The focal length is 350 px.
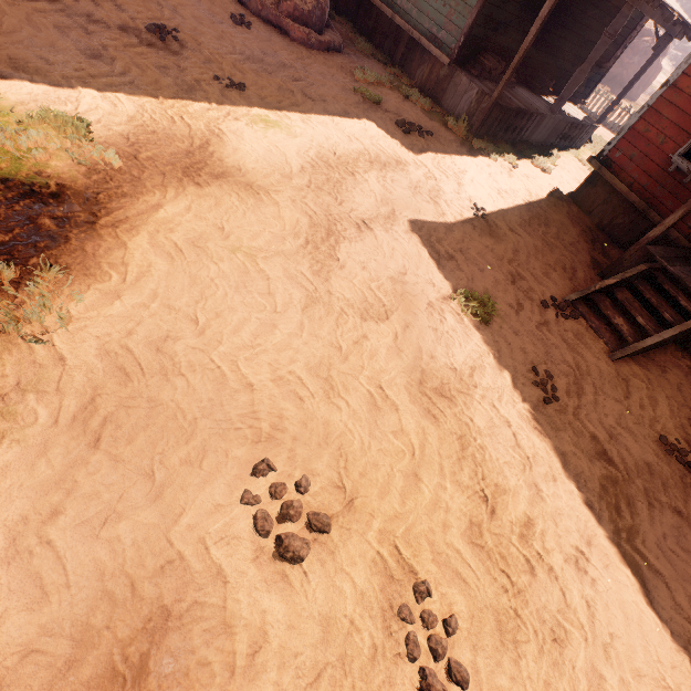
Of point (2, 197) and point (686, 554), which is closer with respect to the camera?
point (2, 197)

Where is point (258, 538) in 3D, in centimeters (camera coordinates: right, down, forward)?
(-61, 136, 247)

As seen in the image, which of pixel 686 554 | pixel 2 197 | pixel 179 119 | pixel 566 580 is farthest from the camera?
pixel 179 119

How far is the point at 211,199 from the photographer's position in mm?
4379

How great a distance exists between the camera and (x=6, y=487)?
2.16m

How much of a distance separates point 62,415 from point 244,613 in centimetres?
182

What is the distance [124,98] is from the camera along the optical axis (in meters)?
5.13

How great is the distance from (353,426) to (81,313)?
99.1 inches

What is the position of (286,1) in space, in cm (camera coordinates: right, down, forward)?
(-146, -862, 894)

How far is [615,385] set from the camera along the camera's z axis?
5085 millimetres

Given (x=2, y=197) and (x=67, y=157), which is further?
(x=67, y=157)

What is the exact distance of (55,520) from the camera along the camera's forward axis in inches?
84.6

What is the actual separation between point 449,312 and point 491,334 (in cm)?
65

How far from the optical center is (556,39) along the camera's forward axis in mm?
10501

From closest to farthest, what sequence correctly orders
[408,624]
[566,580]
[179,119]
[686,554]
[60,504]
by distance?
[60,504]
[408,624]
[566,580]
[686,554]
[179,119]

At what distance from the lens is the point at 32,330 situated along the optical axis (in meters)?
2.79

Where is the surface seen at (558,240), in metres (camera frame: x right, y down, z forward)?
(4.49, -2.20, 7.43)

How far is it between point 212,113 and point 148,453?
18.0 ft

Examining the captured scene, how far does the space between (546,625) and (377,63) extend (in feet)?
43.1

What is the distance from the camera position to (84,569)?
2073mm

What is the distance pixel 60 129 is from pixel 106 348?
123 inches

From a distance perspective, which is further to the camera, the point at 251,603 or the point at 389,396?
the point at 389,396

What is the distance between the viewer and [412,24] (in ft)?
32.7
